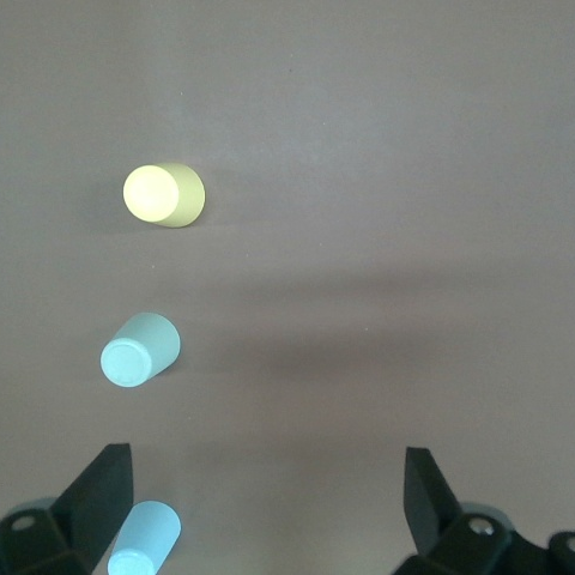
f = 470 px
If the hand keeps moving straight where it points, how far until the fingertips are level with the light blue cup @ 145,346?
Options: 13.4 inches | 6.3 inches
13.4 inches

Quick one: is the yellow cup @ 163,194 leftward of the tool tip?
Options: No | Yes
Yes

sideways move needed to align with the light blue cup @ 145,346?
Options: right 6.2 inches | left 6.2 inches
left 6.2 inches

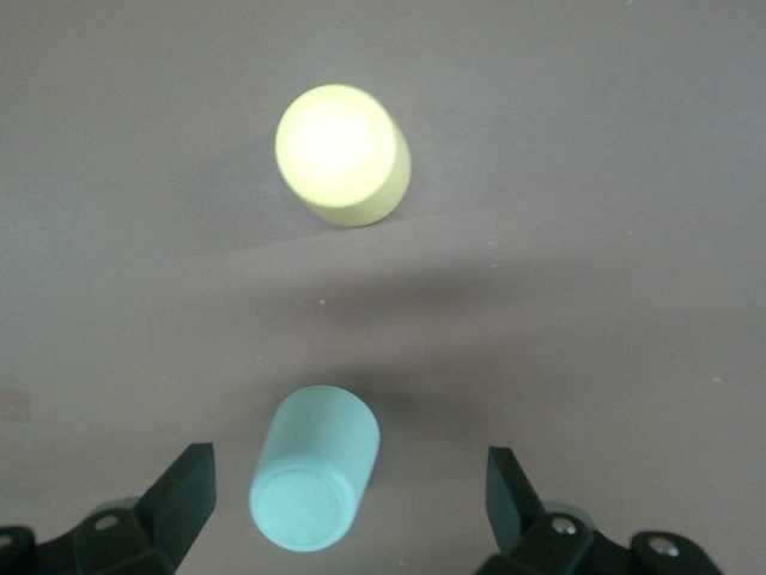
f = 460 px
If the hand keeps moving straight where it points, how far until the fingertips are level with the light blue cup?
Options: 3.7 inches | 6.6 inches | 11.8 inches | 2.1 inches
3.7 inches

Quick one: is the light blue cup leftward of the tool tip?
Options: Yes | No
Yes

